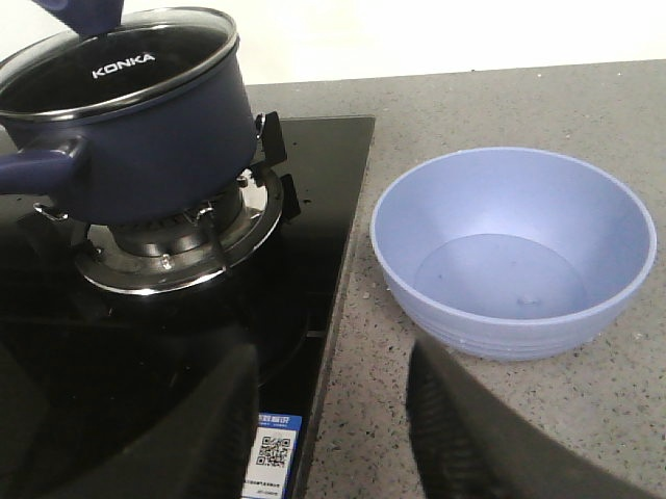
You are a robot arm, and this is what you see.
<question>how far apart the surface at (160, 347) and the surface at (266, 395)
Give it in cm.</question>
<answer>Around 8.7 cm, point to point.</answer>
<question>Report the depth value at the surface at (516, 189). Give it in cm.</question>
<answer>34.8 cm from the camera.</answer>
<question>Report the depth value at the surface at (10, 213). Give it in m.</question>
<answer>Estimated at 0.494 m.</answer>
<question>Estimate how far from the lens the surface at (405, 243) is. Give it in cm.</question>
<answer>Around 34.7 cm.</answer>
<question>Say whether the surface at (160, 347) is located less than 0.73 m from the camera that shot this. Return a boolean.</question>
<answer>true</answer>
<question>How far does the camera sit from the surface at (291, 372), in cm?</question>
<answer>The depth is 31.2 cm.</answer>
